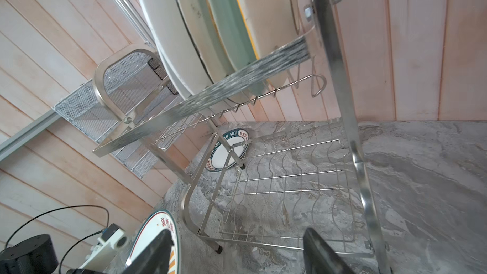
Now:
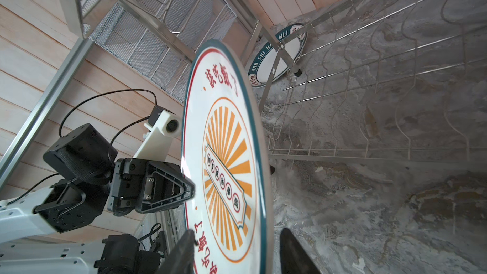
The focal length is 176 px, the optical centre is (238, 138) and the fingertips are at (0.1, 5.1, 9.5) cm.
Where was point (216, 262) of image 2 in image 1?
out of view
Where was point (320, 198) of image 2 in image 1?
out of view
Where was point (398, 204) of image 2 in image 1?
out of view
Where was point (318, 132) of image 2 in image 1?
[255, 217]
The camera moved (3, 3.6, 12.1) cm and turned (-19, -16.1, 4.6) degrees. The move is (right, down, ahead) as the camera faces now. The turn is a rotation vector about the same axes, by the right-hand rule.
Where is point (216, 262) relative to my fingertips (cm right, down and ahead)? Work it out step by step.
In image 1: out of view, so can't triangulate
Depth by eye ≈ 13.7 cm
Right of the camera ≈ -1.7 cm
Down from the camera ≈ 9.0 cm
From the fingertips = (right, down, depth) − fingertips = (-1.7, 9.0, 13.7) − (0.1, 5.1, 9.5) = (-1.8, 3.9, 4.2) cm
Between the fingers? no
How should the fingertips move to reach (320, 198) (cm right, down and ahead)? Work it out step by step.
In image 1: out of view, so can't triangulate
Depth by eye ≈ 26.0 cm
Right of the camera ≈ 12.1 cm
Down from the camera ≈ 8.3 cm
From the fingertips = (right, down, depth) − fingertips = (12.1, 8.3, 26.0) − (0.1, 5.1, 9.5) = (12.0, 3.2, 16.5) cm
Between the fingers? no
